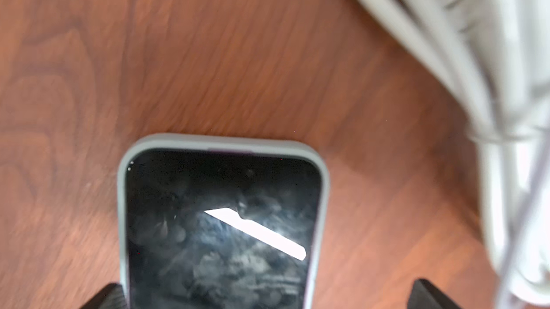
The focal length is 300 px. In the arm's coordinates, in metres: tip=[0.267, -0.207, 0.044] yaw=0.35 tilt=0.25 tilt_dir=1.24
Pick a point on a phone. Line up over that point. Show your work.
Phone: at (222, 203)
Spot straight below the gripper: (263, 241)
Gap right in the picture ~ -0.015 m
Gap up in the picture ~ 0.017 m
Picture right, in the arm's axes = (cos(yaw), sin(yaw)) = (cos(0.35), sin(0.35)) = (0.939, 0.343)
Picture up, in the arm's axes = (-sin(yaw), cos(yaw)) = (-0.343, 0.939)
Move = gap right * picture right + gap up * picture up = -0.015 * (0.939, 0.343) + 0.017 * (-0.343, 0.939) = (-0.020, 0.011) m
Target = tip + move = (0.267, -0.207) + (-0.020, 0.011) = (0.247, -0.196) m
Length of the move = sqrt((-0.020)**2 + 0.011**2) = 0.023 m
Lined up already (within 0.02 m)? 0.023 >= 0.02, so no
